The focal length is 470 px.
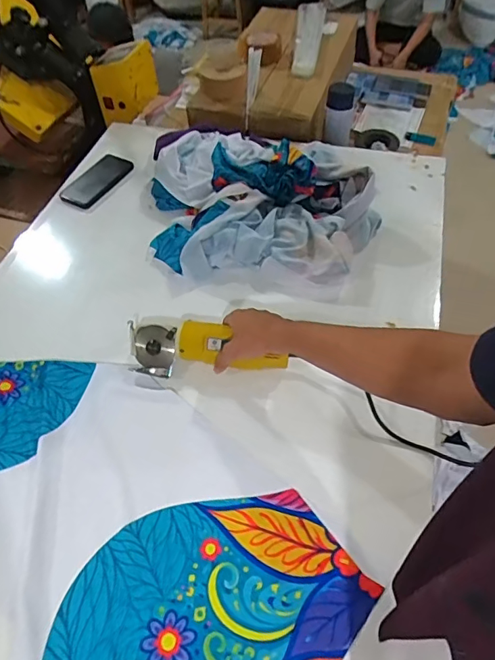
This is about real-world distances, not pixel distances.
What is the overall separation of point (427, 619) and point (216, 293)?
584 millimetres

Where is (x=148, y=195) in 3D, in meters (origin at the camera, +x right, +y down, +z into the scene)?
(-0.209, -0.283, 0.995)

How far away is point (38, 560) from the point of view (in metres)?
0.590

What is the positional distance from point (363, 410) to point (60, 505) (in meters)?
0.433

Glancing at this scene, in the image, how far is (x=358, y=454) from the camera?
63.5 cm

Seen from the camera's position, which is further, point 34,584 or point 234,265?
point 234,265

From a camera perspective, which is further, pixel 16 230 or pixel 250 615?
pixel 16 230

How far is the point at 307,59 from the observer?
1214 mm

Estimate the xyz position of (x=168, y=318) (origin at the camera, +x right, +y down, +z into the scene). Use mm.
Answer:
(-137, -19, 814)

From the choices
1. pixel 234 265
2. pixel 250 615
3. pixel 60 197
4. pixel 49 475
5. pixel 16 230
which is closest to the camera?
pixel 250 615

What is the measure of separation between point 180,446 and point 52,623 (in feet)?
0.813

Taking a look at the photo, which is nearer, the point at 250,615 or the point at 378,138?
the point at 250,615

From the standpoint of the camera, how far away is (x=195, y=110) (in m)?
1.155

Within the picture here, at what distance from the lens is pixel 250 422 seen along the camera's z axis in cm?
67.6

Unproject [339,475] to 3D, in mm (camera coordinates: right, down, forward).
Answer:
(119, 189, 615)

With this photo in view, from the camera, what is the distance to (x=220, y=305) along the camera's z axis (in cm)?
81.3

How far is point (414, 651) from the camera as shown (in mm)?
376

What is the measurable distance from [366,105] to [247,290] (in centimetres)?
83.4

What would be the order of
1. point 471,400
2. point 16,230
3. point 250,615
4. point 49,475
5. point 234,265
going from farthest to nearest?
point 16,230, point 234,265, point 49,475, point 250,615, point 471,400

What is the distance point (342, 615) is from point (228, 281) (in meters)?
0.528

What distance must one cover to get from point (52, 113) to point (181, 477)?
3.455 feet

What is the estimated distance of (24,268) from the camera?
0.923 metres

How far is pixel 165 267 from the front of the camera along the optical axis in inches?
34.03
